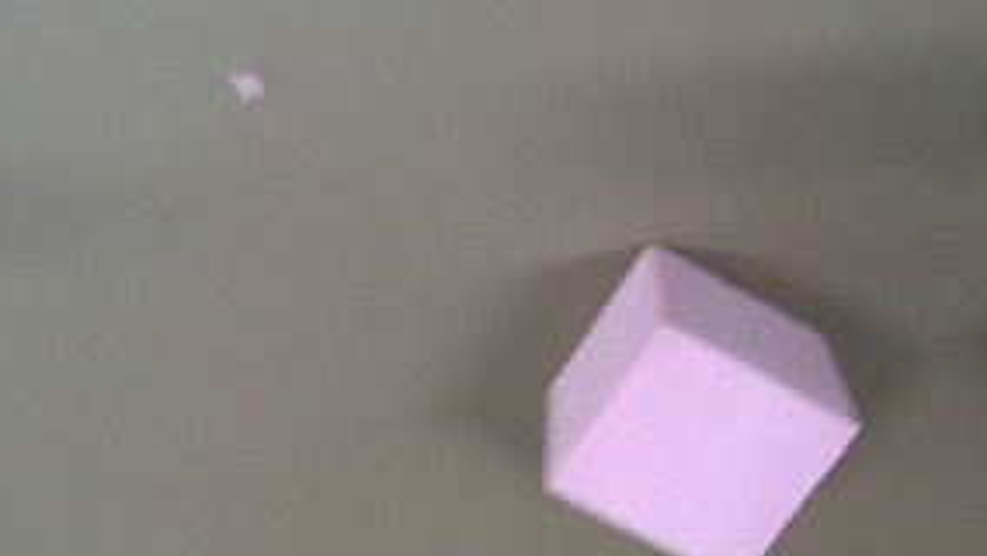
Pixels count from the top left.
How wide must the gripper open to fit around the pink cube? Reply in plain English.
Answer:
I'd say 0.080 meters.
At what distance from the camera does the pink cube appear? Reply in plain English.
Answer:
Close to 0.360 meters.
